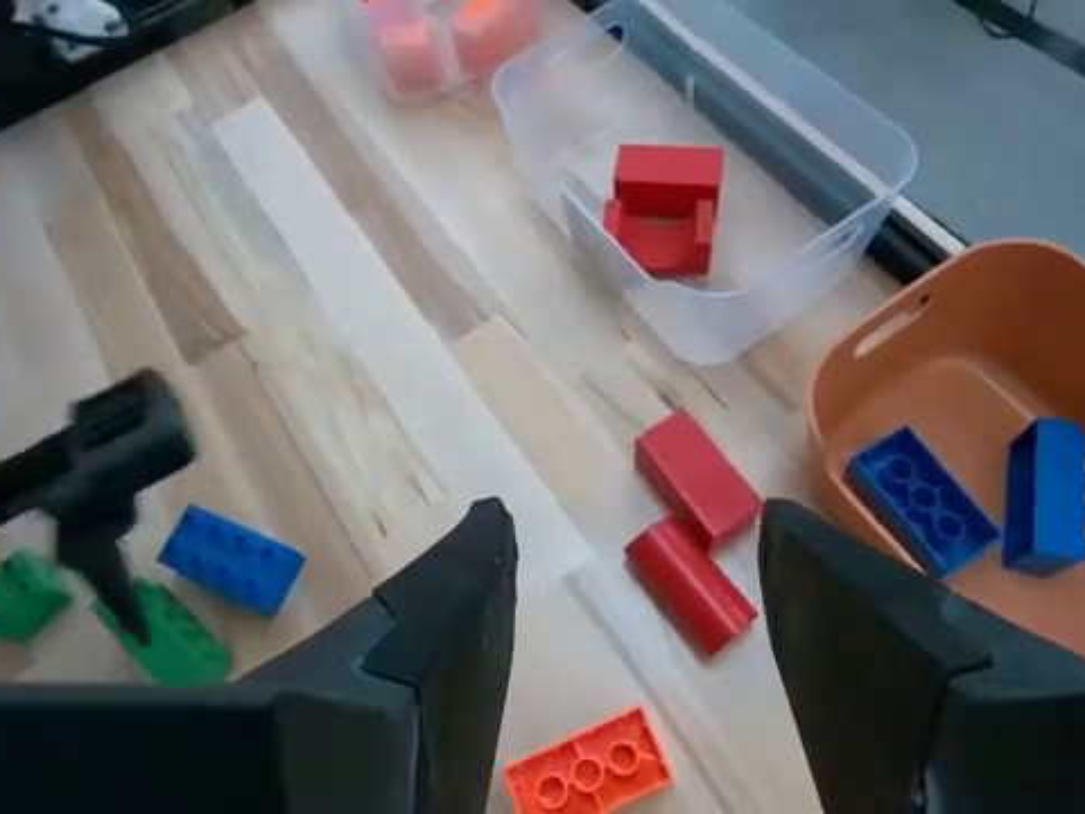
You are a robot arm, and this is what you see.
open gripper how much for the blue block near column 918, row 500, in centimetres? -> roughly 3.7 cm
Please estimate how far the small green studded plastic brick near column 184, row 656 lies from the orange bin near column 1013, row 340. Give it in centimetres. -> roughly 41.9 cm
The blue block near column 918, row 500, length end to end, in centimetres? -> roughly 6.3 cm
